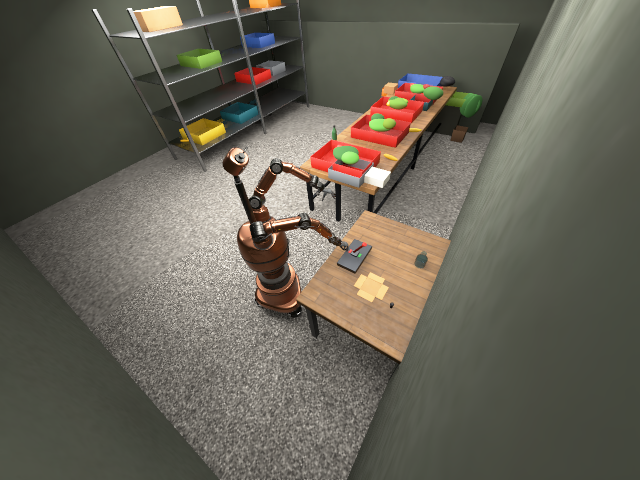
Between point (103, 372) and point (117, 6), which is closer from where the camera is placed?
point (103, 372)

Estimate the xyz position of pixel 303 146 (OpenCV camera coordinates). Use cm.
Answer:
(-34.5, -195.8, 514.5)

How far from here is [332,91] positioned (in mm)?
6123

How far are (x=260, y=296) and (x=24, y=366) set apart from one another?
5.130 ft

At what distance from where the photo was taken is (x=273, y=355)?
2390 mm

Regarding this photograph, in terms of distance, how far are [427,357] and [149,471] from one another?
1.625m

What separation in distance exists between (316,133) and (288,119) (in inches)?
44.10

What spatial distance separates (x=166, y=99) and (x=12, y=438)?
19.866ft

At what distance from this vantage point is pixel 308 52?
582.3 cm

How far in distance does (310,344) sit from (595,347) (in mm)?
2527

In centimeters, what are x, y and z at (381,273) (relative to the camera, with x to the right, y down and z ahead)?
(50.5, 27.5, 201.6)

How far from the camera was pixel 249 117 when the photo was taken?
17.478 feet

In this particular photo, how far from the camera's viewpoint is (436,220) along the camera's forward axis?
11.346 feet

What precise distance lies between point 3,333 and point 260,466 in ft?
6.078

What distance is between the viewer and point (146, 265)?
325.8cm

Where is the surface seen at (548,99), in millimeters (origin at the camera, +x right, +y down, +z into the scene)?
(497, -306, 535)

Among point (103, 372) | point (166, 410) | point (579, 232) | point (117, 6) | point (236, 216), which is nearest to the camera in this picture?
point (579, 232)

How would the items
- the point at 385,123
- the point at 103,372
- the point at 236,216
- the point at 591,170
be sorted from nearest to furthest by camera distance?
the point at 591,170, the point at 103,372, the point at 385,123, the point at 236,216

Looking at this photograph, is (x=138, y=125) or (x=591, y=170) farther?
(x=138, y=125)

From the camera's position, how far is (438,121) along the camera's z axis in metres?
4.979

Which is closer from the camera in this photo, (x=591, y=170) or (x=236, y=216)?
(x=591, y=170)

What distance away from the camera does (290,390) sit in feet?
7.158

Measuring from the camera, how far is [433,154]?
460.7cm
